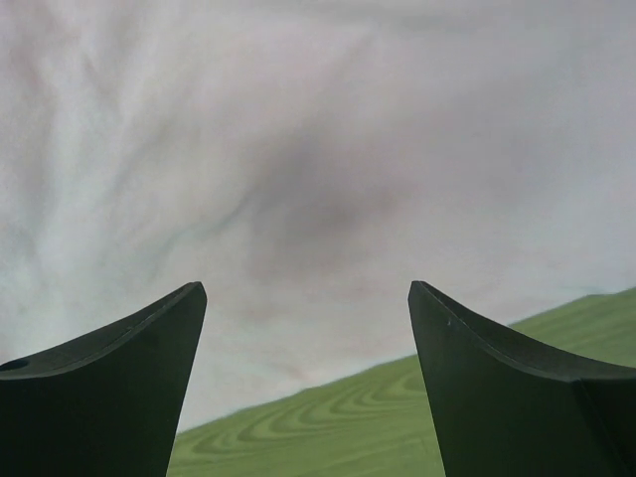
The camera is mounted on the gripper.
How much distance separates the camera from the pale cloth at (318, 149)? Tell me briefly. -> 18.4 cm or so.
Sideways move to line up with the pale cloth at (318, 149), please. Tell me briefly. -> Roughly 0.6 cm right.
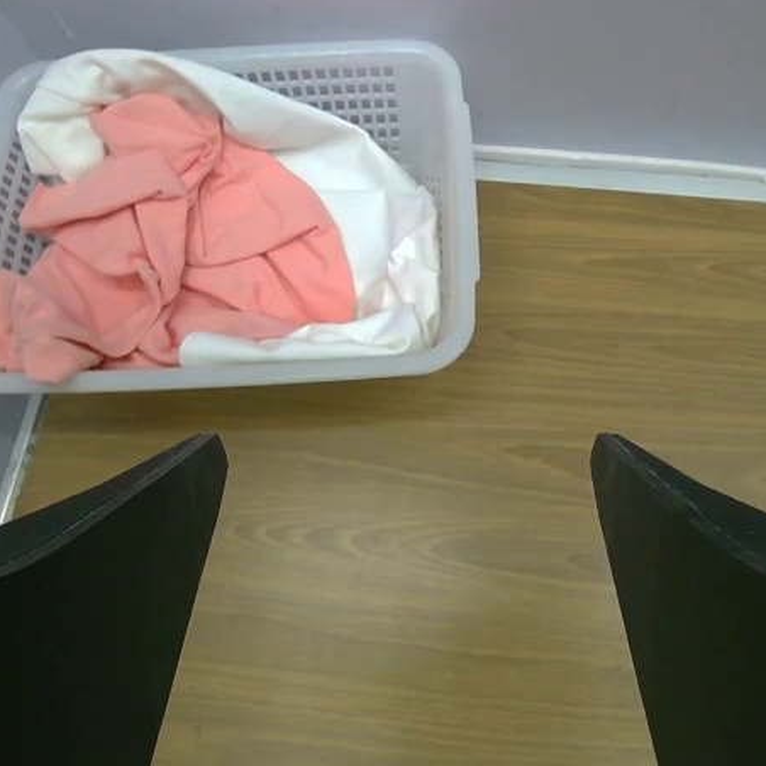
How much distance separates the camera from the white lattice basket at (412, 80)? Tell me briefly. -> 50.4 cm or so.
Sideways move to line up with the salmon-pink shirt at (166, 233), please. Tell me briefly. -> Roughly 18.9 cm left.
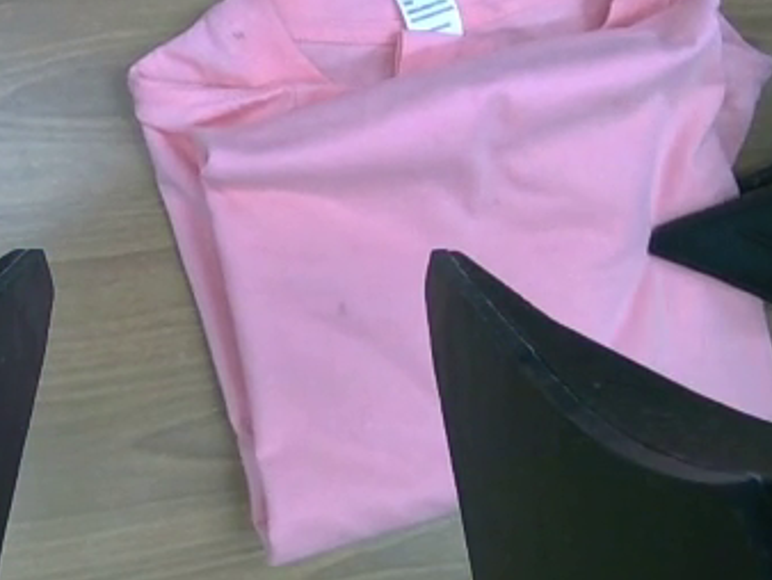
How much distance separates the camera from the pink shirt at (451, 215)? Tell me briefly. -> 37.2 cm or so.
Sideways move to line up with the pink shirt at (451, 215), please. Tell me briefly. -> Roughly 8.0 cm right.
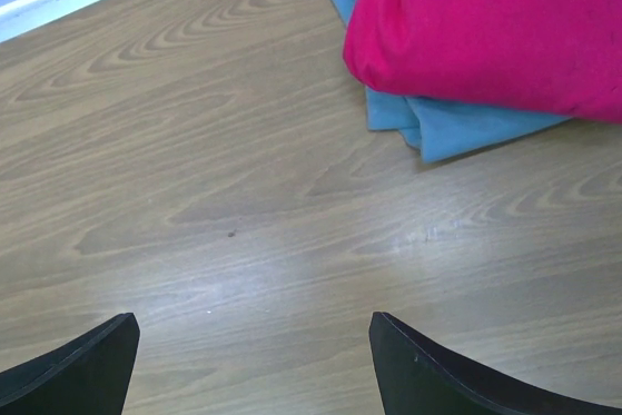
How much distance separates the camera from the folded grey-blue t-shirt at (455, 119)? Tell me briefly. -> 31.7 cm or so.
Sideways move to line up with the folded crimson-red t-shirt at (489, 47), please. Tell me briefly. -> Roughly 14.4 cm right.
